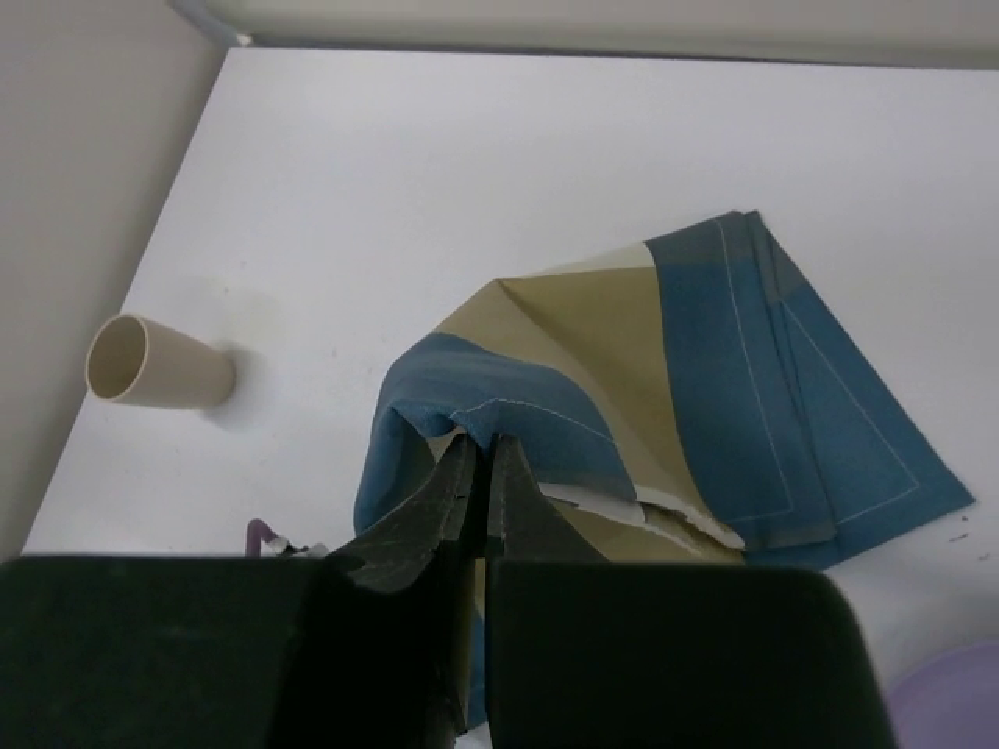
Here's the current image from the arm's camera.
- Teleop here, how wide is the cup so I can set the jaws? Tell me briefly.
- roughly 7.0 cm
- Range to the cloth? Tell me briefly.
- I'd estimate 41.4 cm.
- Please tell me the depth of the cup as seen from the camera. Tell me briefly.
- Its depth is about 50.1 cm.
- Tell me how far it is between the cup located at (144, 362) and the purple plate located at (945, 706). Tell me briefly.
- It comes to 59.5 cm.
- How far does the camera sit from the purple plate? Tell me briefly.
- It's 32.6 cm away.
